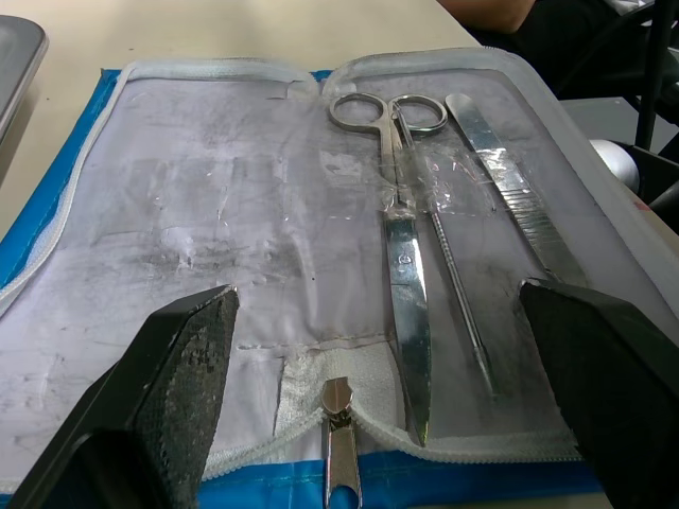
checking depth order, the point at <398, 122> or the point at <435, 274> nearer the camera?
The point at <435, 274>
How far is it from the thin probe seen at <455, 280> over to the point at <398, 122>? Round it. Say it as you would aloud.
Three inches
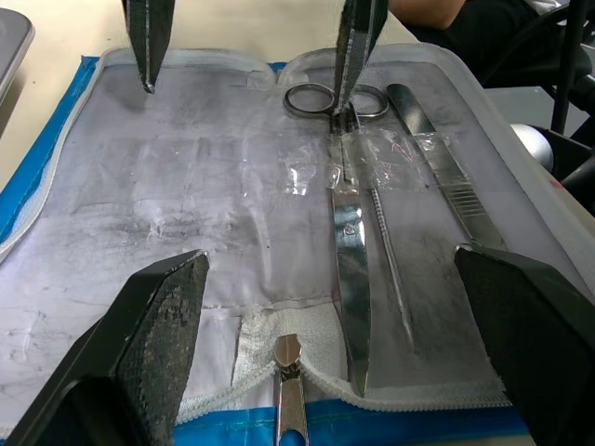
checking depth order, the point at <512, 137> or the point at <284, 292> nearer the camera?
The point at <284, 292>
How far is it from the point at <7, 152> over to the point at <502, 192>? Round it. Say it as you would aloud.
Eight inches
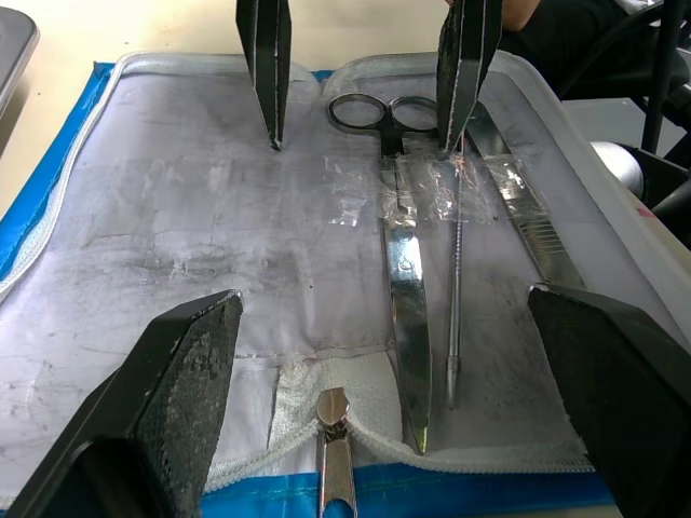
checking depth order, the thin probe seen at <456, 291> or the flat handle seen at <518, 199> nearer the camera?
The thin probe
